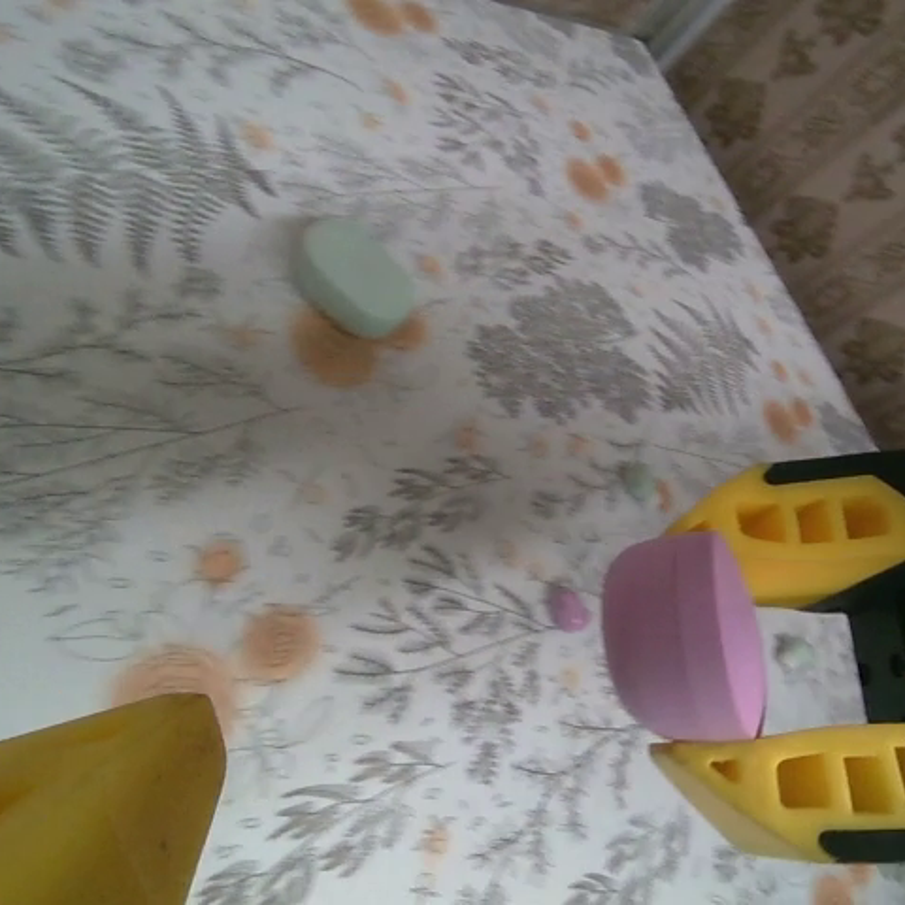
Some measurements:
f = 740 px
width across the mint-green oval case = 2.4 inches
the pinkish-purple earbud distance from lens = 14.3 inches
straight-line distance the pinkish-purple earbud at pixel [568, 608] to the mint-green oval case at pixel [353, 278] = 7.4 inches
